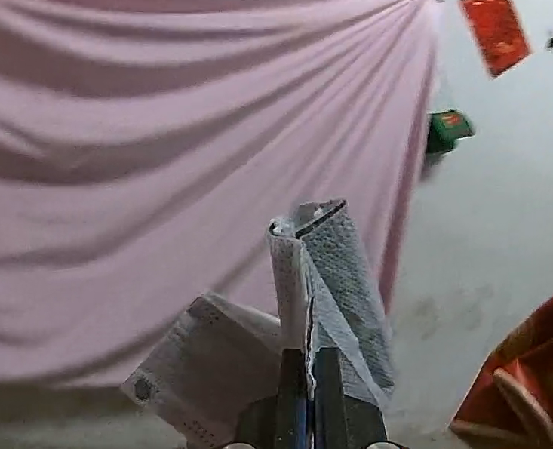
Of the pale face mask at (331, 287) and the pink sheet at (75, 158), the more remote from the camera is the pink sheet.
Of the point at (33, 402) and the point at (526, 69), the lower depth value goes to the point at (33, 402).
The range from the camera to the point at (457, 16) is 139.6 cm.
